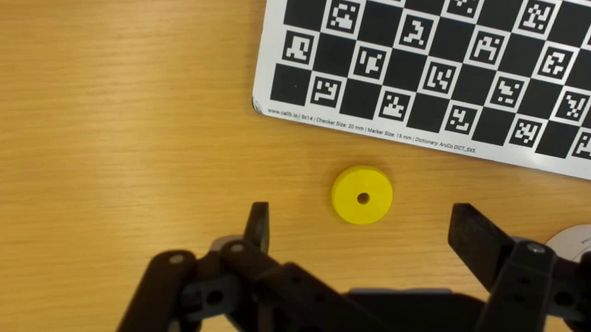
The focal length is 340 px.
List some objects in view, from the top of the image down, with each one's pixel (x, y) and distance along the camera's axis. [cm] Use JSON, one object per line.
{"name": "black white checkerboard", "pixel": [496, 72], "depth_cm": 18.4}
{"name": "yellow round disc", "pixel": [361, 195], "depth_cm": 20.5}

